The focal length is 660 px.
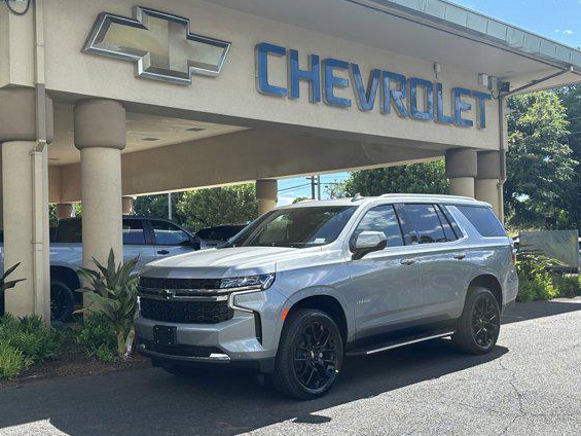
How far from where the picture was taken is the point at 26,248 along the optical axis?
8.76m

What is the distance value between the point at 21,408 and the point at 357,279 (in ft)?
11.0

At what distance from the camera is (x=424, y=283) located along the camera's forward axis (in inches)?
289

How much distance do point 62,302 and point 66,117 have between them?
6.18m

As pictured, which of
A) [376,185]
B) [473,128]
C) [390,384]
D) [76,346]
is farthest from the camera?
[376,185]

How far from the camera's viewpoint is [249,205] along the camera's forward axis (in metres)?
37.5

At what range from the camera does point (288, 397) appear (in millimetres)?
6043

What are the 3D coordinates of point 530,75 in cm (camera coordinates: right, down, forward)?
(573, -341, 1595)

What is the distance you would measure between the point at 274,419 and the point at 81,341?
3.68 meters

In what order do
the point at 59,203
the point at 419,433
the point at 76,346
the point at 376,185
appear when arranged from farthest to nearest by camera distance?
the point at 376,185 > the point at 59,203 > the point at 76,346 > the point at 419,433

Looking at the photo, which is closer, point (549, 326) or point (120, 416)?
point (120, 416)

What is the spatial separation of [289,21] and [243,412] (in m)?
7.72

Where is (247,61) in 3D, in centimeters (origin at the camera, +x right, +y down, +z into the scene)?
(-71, -259, 1096)

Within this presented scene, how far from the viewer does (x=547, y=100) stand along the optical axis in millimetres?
34310

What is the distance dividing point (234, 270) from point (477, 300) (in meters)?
3.56

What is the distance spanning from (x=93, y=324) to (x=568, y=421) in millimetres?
5709

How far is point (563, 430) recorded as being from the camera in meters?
5.13

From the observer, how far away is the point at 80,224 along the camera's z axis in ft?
38.0

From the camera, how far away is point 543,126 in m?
32.5

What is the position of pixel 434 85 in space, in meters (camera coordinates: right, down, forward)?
(3.13, -2.87, 14.48)

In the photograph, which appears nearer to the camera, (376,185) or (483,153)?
(483,153)

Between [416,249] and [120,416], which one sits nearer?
[120,416]

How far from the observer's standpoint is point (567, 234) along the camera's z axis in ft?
55.9
